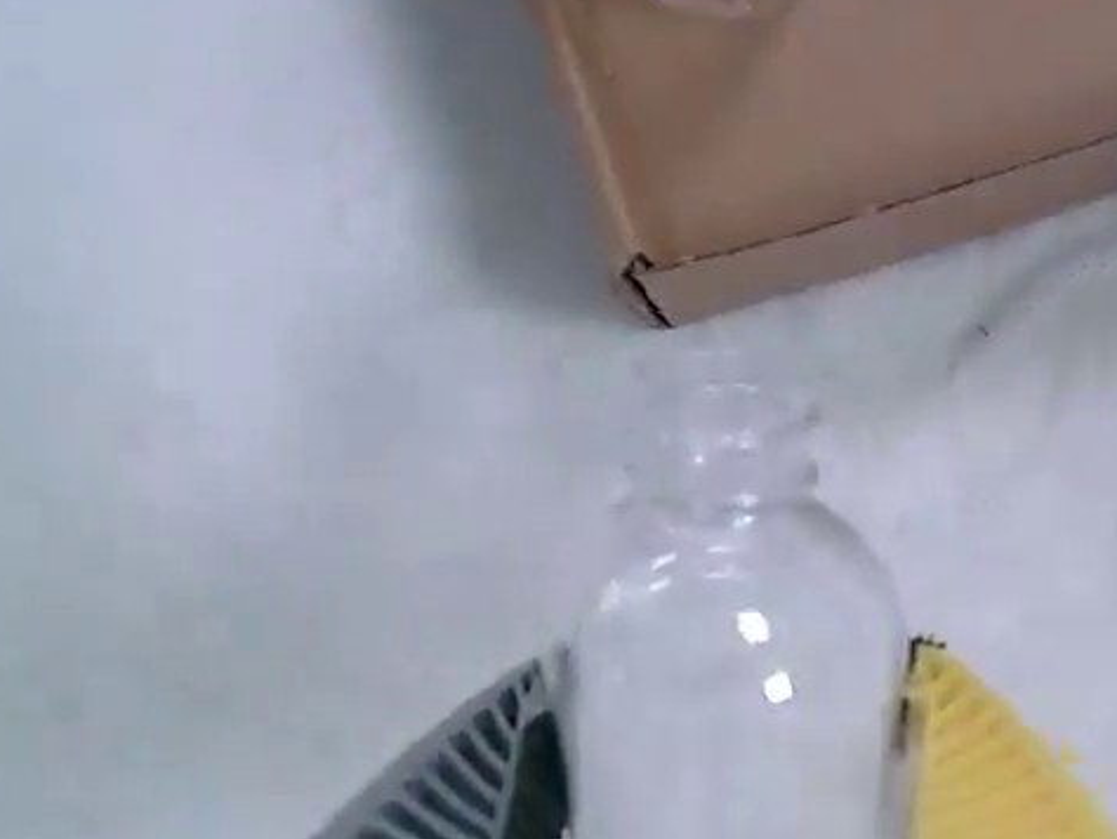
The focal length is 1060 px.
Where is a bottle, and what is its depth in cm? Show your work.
Position in the image: (738, 653)
Endpoints: (571, 710), (894, 721)
Size in the image = sqrt((894 - 571)^2 + (721 - 710)^2) = 323 px
Actual size: about 3.6 cm
Distance from the camera = focal length * actual size / size in the image = 1060 * 3.6 / 323 = 11.8 cm
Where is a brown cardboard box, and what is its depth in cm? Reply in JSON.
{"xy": [948, 88], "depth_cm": 20.2}
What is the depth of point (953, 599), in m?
0.204
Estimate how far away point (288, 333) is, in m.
0.213
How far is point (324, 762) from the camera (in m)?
0.212
